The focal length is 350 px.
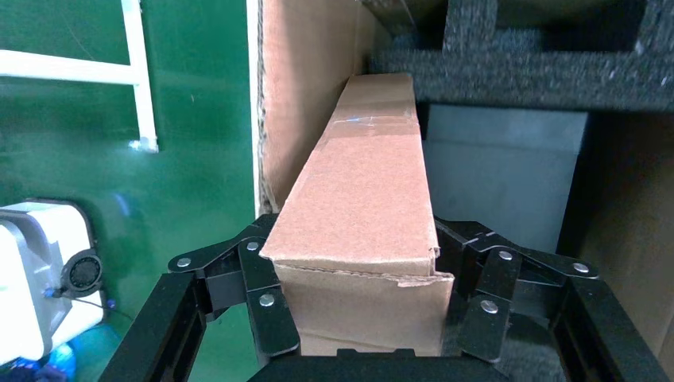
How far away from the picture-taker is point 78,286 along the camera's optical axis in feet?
5.098

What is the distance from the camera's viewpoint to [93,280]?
5.308 ft

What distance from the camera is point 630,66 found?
26.1 cm

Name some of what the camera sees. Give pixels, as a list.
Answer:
- small box (362, 200)

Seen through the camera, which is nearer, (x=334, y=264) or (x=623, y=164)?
(x=334, y=264)

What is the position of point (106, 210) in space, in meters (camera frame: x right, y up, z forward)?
(-1.108, -0.072, 1.640)

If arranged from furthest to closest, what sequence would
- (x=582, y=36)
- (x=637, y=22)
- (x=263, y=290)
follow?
(x=582, y=36), (x=637, y=22), (x=263, y=290)

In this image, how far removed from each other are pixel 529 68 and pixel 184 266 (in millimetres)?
295

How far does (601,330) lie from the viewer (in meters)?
0.087

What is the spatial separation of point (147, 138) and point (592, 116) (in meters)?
1.480

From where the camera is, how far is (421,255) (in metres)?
0.107

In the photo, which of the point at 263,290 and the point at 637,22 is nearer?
the point at 263,290

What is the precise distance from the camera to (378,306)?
0.112m

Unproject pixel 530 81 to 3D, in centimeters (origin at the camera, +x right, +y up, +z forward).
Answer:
(15.9, 9.4, 28.3)

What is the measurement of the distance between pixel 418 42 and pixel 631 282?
34.7 cm

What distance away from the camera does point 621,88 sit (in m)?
0.265

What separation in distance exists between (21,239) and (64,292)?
283mm

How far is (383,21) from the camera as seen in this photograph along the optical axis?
0.399m
